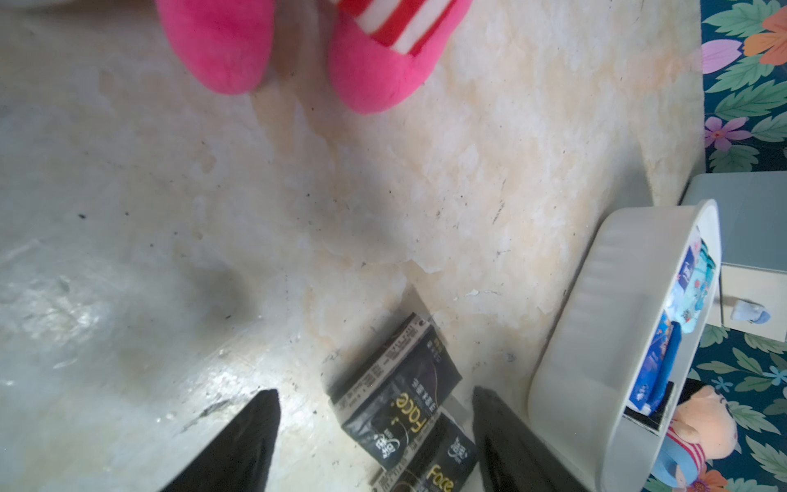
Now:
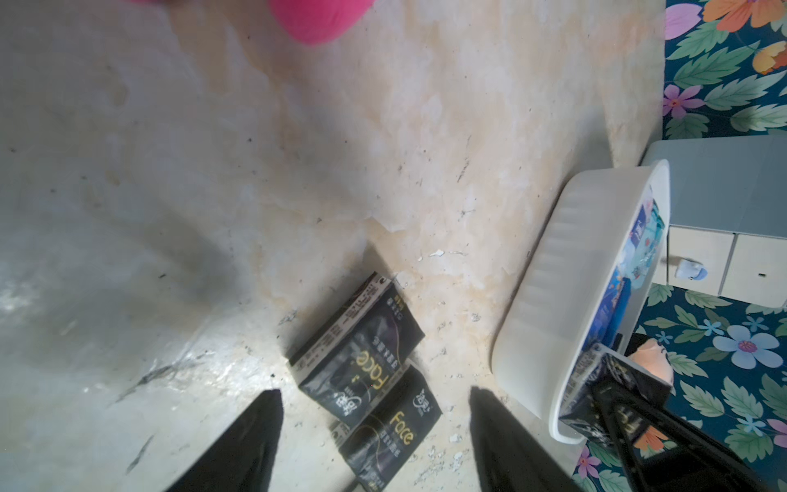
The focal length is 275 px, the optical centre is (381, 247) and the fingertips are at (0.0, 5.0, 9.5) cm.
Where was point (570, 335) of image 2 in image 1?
[615, 383]
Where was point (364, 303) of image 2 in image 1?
[404, 344]
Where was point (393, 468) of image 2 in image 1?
out of view
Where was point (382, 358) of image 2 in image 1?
[421, 401]
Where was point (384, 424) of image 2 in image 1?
[420, 479]
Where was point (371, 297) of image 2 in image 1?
[411, 339]
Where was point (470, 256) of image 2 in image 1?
[505, 295]
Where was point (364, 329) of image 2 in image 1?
[404, 371]
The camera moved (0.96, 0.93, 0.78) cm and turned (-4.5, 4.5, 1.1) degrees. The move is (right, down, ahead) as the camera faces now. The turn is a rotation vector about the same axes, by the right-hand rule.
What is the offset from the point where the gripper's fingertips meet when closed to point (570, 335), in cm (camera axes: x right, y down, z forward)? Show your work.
In image 1: (615, 383)
Lens distortion: small, but non-square pixels can throw off triangulation
Depth by eye ≈ 20.8 cm
Right of the camera ≈ 14.4 cm
Down from the camera ≈ 6.2 cm
From the fingertips = (right, down, depth) - fingertips = (14.4, 6.2, 20.8) - (0.0, 5.0, 9.5) = (14.4, 1.2, 11.3) cm
Between the fingers? no
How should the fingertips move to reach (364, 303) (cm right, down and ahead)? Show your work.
In image 1: (404, 344)
Lens distortion: small
Without the rotation = (404, 344) rotated by (4.5, -4.5, -1.1) degrees = (384, 320)
Shift in x = 384 - 364 = 20 px
Pixels from centre = 384 - 381 = 3 px
Depth = (focal length * move right - pixels from centre * move ahead) / shift = (275 * 0.96 - 3 * 0.78) / 20 = (264 - 2.34) / 20 = 261.66 / 20 = 13.1 cm
Right of the camera ≈ -0.8 cm
Down from the camera ≈ 2.5 cm
From the fingertips = (right, down, depth) - fingertips = (-0.8, 2.5, 13.1) - (0.0, 5.0, 9.5) = (-0.8, -2.5, 3.6) cm
Between the fingers? no
